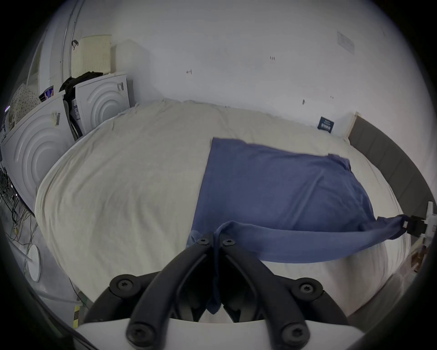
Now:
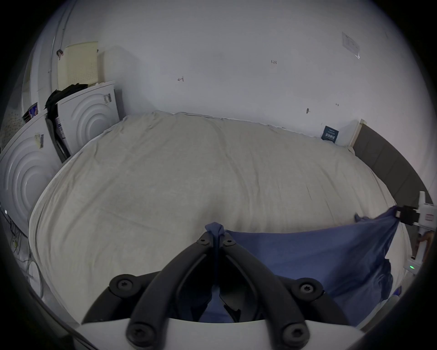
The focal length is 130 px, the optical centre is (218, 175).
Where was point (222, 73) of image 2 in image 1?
[226, 67]
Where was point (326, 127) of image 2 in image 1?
[322, 118]
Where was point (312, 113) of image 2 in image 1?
[308, 104]
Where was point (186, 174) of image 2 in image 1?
[196, 137]
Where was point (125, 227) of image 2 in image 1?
[145, 169]
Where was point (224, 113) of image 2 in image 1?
[228, 103]
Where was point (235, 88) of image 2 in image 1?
[238, 80]
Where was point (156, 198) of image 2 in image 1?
[172, 150]
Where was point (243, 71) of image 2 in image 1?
[245, 66]
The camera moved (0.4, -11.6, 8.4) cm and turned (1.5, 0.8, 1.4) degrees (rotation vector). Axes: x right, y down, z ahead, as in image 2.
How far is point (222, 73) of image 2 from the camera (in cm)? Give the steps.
Same point in image 1: (226, 67)
Lens distortion: too large to triangulate
Depth by eye ≈ 71.4 cm
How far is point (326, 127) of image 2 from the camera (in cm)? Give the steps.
Same point in image 1: (322, 118)
Lens distortion: too large to triangulate
Depth by eye ≈ 79.9 cm
